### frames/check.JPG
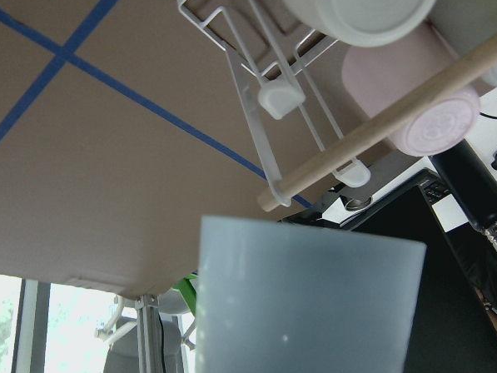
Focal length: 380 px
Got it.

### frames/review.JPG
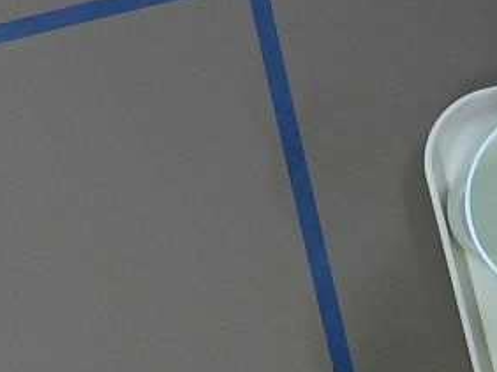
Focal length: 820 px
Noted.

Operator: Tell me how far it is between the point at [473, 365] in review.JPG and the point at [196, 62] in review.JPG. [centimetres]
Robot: around 20.1 centimetres
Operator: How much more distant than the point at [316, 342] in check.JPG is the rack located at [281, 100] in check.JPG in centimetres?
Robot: around 9.4 centimetres
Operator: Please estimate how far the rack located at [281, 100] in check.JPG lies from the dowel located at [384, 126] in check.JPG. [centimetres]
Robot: around 6.1 centimetres
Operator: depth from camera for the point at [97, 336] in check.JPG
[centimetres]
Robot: around 166.4 centimetres
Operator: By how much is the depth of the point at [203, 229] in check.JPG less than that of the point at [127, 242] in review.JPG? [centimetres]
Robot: 27.8 centimetres
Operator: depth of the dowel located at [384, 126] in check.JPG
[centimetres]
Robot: around 21.4 centimetres
